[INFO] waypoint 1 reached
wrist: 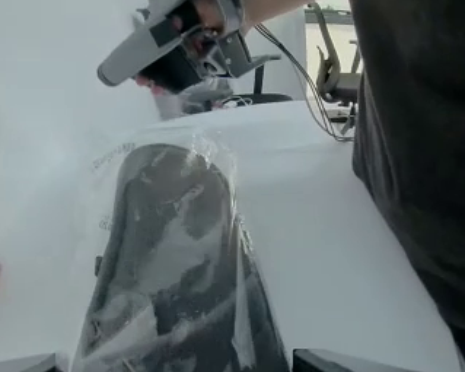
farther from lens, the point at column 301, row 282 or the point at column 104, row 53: the point at column 104, row 53
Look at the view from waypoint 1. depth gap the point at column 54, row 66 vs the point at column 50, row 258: 0.26 m
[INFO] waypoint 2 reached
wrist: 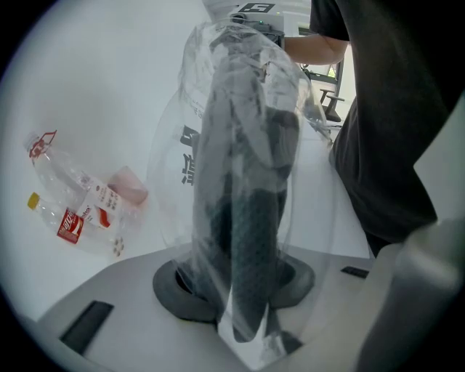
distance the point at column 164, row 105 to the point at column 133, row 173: 0.32 m
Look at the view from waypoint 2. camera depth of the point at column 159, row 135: 0.37 m
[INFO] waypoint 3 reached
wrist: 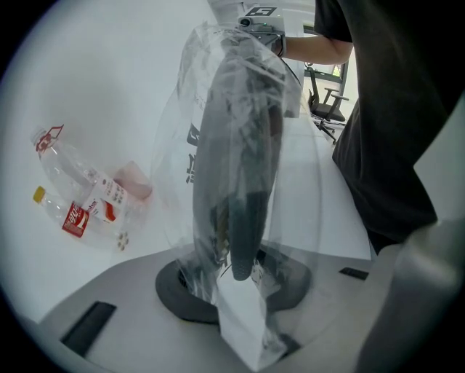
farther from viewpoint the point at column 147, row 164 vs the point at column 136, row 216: the point at column 147, row 164
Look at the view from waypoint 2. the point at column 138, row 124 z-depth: 0.27 m
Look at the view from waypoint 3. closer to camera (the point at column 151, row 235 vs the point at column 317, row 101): the point at column 151, row 235
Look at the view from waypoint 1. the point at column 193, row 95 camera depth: 1.29 m
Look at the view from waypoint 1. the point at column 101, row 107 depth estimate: 0.70 m
